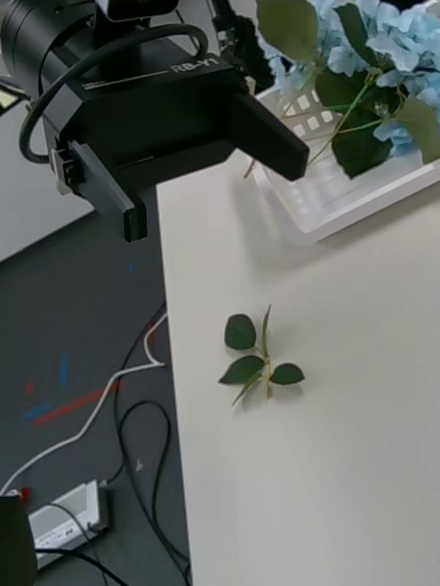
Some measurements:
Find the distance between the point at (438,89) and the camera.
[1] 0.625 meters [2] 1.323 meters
[1]
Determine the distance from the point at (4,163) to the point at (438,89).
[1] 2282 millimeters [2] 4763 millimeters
[1]
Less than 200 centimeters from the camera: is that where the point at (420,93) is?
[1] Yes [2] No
[1]
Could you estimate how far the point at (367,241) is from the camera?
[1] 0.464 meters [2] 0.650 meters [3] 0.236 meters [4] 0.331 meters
[2]
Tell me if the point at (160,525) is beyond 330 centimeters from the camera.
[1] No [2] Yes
[1]
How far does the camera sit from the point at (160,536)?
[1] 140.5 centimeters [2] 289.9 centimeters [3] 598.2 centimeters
[1]
